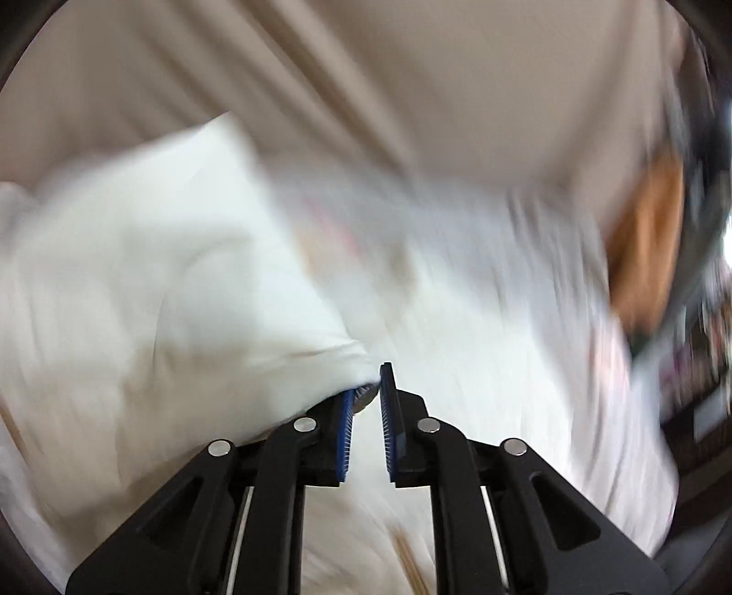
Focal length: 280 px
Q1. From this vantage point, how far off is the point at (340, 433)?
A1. approx. 0.074 m

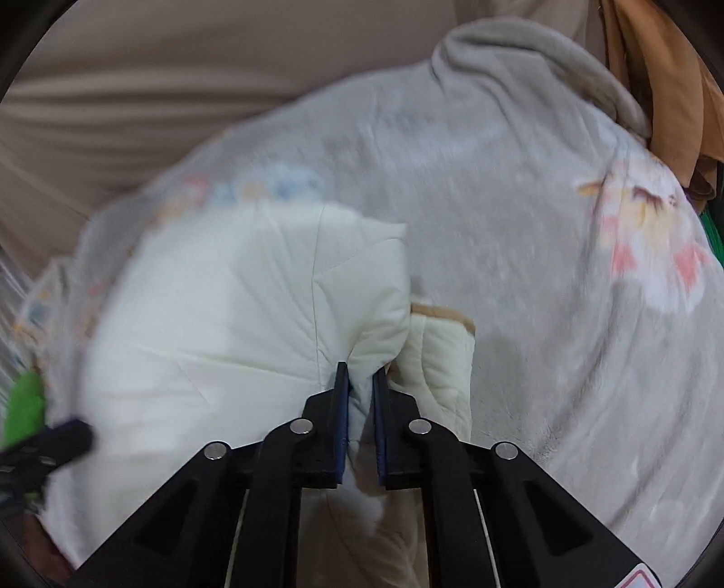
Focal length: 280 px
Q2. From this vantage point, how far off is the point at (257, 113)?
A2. approx. 0.403 m

